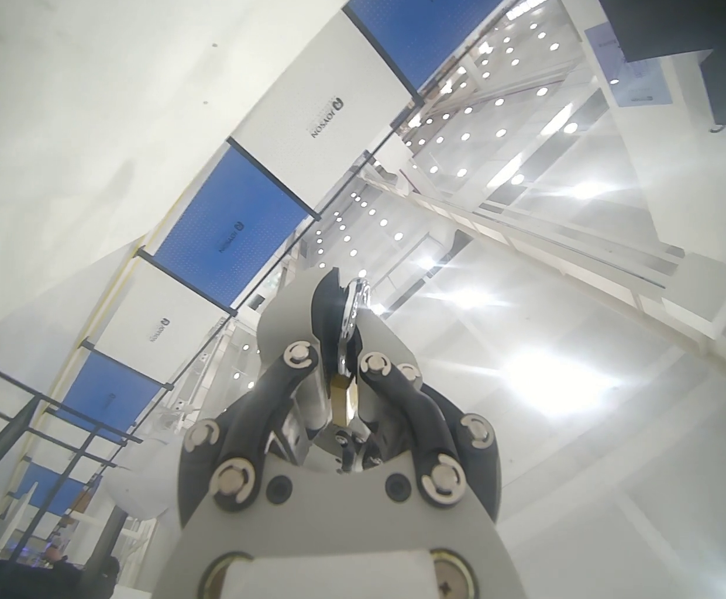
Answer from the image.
Input: Checking: how far is point <297, 160> from my camera right now?
Output: Approximately 2.62 m
Input: I want the one farther from the camera, point <188, 286> or point <371, 40>.
Output: Point <188, 286>
Input: please estimate depth for point <138, 279>
Output: Approximately 3.09 m
Input: Estimate depth: point <365, 114>.
Output: Approximately 2.49 m
Input: Looking at this photo, is point <260, 145> farther from the camera than point <133, 415>? Reply YES or NO.
Output: NO
